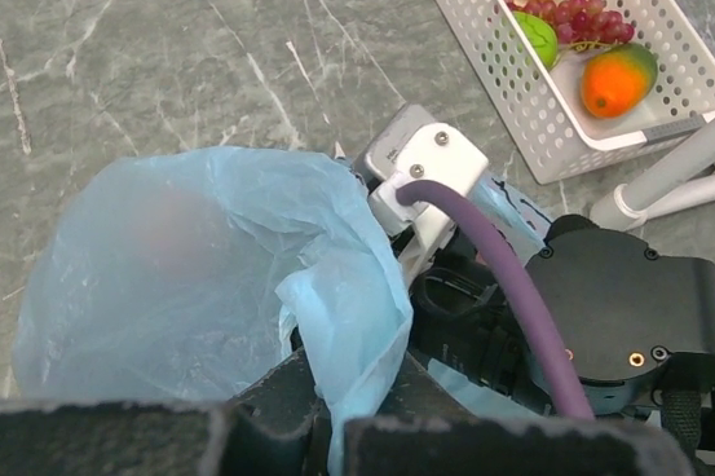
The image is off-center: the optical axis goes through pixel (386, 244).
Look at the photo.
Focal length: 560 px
**Question:** How is the mango positioned relative to the camera? Give its x, y, z in metres, where the axes are x right, y down, z forward.
**Answer:** [0.219, -0.157, 0.530]

